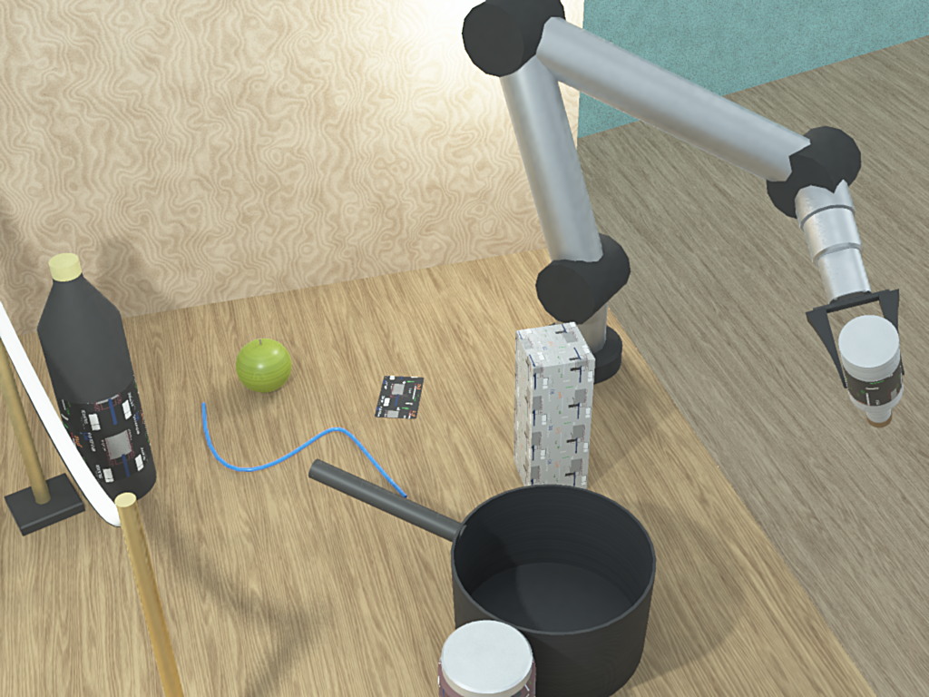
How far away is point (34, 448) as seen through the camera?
51.90 inches

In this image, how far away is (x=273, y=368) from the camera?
1507 mm

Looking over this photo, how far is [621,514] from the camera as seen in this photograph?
120.2cm

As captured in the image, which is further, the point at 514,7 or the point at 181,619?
the point at 514,7

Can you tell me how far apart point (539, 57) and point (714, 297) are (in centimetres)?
206.0

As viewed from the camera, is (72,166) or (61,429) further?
(72,166)

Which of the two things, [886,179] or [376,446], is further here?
[886,179]

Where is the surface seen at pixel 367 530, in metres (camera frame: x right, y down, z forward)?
(-0.110, 0.207, 1.339)

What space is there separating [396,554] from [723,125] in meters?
0.634

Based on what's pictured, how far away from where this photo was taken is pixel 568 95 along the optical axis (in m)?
1.685

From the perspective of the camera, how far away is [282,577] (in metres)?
1.283

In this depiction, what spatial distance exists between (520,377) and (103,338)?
0.454m

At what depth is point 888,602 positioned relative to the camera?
2414mm

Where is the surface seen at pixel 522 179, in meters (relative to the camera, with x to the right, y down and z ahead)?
(0.085, -0.250, 1.744)

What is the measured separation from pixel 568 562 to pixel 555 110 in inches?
20.73

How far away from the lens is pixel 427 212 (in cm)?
173.1

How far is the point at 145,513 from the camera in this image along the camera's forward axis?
4.484ft
